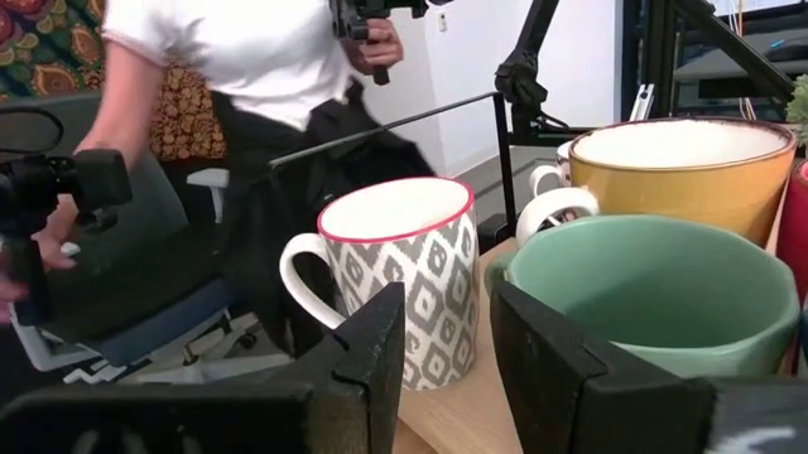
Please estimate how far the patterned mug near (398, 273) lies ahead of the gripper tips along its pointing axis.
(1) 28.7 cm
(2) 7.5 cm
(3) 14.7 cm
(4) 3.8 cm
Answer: 2
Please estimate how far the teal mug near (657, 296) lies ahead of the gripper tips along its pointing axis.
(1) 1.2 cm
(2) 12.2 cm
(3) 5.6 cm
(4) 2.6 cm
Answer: 3
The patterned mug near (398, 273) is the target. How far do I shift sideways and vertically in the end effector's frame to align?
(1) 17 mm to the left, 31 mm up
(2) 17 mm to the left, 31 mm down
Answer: 2
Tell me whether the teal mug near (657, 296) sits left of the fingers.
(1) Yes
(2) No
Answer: 2
